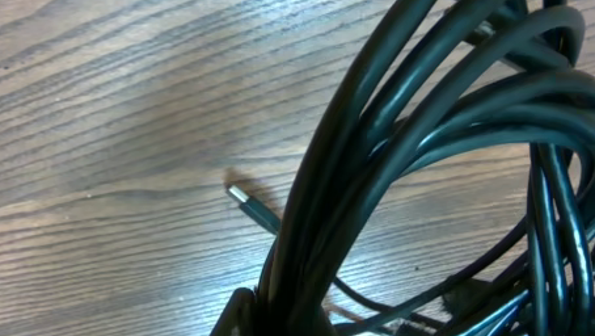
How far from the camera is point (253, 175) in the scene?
26.2cm

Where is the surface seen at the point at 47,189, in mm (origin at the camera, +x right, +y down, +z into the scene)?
(-148, 13, 246)

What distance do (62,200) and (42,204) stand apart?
0.012 metres

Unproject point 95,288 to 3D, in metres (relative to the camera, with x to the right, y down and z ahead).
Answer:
(-0.128, 0.076, 0.265)

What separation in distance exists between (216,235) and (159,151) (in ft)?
0.208

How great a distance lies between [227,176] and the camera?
0.853 feet

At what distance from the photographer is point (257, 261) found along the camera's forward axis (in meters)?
0.277

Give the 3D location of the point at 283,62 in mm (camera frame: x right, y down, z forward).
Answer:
(-8, -62, 248)

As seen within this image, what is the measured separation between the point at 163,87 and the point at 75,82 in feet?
0.158

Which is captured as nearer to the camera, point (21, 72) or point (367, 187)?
point (367, 187)

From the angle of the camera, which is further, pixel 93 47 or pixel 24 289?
pixel 24 289

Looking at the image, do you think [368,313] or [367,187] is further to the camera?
[368,313]

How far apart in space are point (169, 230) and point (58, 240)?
67 mm

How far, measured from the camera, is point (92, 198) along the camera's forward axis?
25.1cm

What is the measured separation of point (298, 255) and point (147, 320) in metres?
0.232

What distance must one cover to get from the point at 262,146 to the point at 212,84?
0.154 ft

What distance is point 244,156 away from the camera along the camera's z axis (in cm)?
25.9

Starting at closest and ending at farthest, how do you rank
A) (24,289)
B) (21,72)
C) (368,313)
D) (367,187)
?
(367,187) → (21,72) → (24,289) → (368,313)

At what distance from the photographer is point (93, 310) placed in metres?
0.268

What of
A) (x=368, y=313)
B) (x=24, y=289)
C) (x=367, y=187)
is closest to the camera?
(x=367, y=187)

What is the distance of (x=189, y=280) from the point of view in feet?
0.896

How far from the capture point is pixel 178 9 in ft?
0.764

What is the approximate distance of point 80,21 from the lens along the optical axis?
0.227 metres
